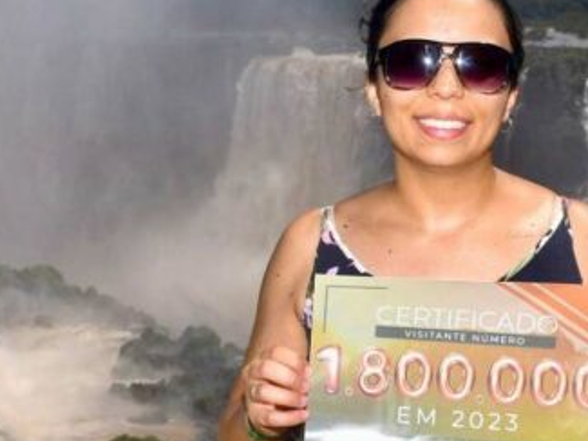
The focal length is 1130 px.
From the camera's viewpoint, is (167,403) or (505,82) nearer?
(505,82)

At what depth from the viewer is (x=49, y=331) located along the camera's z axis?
18.6m

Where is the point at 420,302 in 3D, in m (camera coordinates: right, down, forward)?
(0.18, 0.12, 1.65)

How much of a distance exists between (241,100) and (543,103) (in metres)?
7.03

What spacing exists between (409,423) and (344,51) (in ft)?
102

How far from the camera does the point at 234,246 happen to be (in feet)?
88.9

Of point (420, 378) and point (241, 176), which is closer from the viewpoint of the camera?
point (420, 378)

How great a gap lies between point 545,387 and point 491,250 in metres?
0.29

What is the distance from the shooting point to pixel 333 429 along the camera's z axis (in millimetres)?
1676

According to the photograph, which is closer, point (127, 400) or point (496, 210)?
point (496, 210)

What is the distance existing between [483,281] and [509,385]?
0.17 metres

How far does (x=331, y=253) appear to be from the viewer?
1.90 meters

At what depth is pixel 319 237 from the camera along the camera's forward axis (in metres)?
1.93

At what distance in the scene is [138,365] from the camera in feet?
54.4

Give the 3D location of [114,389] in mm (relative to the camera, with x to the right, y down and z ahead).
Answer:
(-2488, 2350, 15583)

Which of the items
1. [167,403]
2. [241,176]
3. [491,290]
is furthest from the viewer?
[241,176]

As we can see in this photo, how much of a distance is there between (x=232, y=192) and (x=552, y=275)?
2566cm

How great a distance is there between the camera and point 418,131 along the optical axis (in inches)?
73.5

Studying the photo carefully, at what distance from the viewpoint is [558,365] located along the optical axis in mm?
1653

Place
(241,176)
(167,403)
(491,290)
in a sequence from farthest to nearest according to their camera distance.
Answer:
1. (241,176)
2. (167,403)
3. (491,290)

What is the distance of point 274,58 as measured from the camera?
26.8 metres

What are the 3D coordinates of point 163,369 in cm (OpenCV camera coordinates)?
(-193, 221, 1666)

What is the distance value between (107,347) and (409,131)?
16414 millimetres
